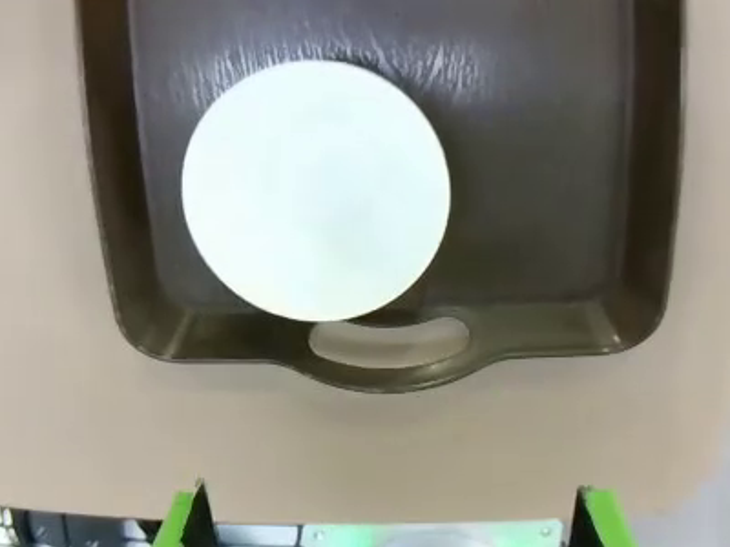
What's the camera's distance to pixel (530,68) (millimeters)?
It's roughly 306 millimeters from the lens.
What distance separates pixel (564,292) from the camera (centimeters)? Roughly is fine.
The camera is 34 centimeters from pixel (564,292).
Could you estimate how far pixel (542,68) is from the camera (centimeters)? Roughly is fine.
About 31 centimeters.
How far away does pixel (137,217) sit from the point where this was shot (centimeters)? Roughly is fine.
33 centimeters, roughly.
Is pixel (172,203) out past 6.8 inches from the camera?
Yes
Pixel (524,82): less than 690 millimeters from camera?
Yes
